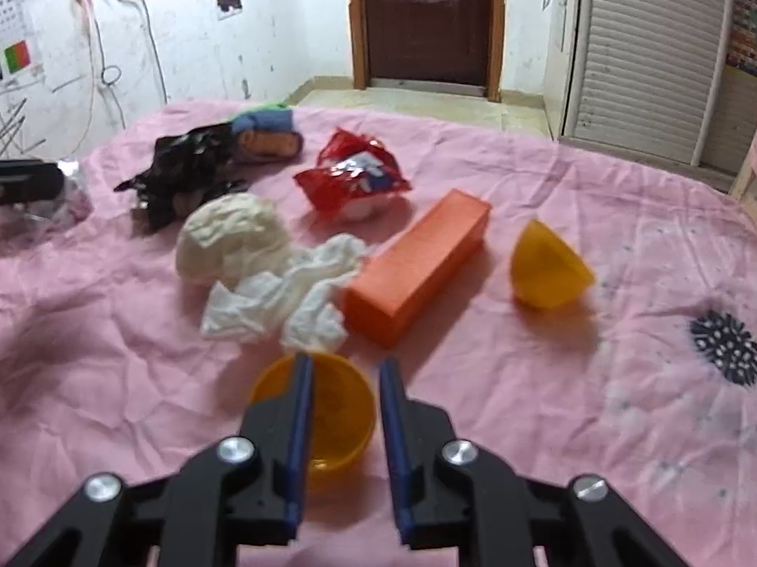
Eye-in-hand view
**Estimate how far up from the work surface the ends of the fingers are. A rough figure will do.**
approximately 3 cm

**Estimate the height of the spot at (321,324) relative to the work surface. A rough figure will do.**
approximately 3 cm

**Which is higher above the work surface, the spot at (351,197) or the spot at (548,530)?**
the spot at (548,530)

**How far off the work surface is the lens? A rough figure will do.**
approximately 14 cm

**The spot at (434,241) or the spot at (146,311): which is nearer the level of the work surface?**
the spot at (146,311)

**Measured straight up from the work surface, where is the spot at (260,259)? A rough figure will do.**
approximately 2 cm

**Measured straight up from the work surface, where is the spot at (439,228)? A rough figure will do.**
approximately 2 cm

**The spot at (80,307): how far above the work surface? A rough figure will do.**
approximately 0 cm

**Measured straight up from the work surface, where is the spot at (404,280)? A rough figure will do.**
approximately 2 cm

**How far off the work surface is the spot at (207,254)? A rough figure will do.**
approximately 3 cm

